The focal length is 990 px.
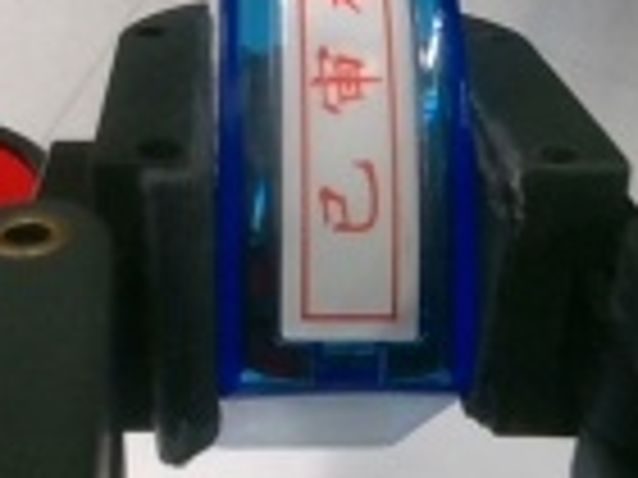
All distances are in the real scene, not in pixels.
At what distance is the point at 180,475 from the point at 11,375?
16.4cm

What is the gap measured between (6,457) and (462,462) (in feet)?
0.626

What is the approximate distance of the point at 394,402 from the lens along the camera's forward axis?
0.327 ft

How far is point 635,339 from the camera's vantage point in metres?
0.079

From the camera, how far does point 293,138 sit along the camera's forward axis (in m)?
0.097

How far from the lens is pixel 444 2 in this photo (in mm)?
101

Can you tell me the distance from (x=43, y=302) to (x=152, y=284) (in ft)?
0.060

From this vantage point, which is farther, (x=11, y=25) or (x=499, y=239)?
(x=11, y=25)

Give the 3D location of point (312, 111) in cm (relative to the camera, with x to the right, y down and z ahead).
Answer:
(-0.1, -1.3, 9.7)

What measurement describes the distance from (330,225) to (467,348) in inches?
0.69

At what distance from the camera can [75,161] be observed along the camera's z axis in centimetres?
9.5

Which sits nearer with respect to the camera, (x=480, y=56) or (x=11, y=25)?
(x=480, y=56)

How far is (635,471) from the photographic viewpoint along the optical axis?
0.272ft

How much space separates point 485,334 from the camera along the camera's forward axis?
0.095m

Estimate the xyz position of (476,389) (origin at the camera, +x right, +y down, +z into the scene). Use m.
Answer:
(0.015, 0.014, 0.097)

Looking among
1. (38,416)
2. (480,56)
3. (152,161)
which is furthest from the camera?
(480,56)

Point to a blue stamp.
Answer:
(344, 143)

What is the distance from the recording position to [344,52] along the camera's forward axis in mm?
98
